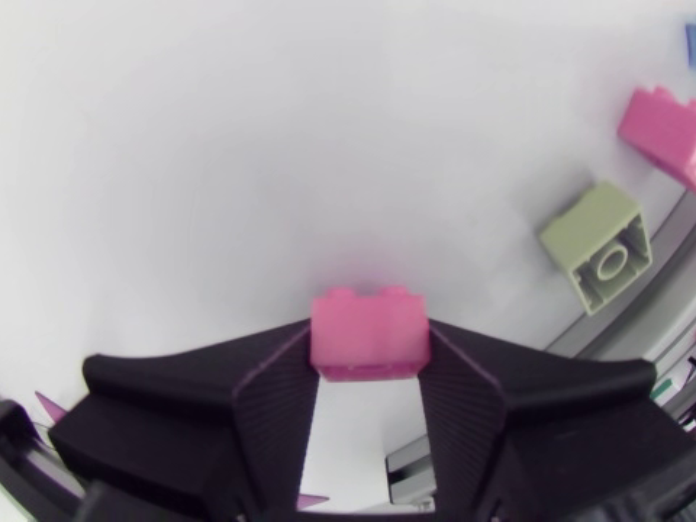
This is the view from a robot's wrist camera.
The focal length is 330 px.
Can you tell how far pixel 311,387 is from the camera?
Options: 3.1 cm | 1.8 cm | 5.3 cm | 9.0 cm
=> 9.0 cm
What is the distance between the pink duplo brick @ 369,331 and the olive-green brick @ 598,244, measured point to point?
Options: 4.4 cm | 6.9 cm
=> 6.9 cm
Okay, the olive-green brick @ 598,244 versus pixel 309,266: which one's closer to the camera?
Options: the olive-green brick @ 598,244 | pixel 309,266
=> the olive-green brick @ 598,244
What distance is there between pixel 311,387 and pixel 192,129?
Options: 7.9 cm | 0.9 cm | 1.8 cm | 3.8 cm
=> 7.9 cm
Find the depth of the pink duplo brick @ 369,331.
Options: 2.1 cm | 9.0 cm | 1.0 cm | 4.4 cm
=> 9.0 cm
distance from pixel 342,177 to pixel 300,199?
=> 1.3 cm
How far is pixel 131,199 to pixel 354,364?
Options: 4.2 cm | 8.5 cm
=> 8.5 cm
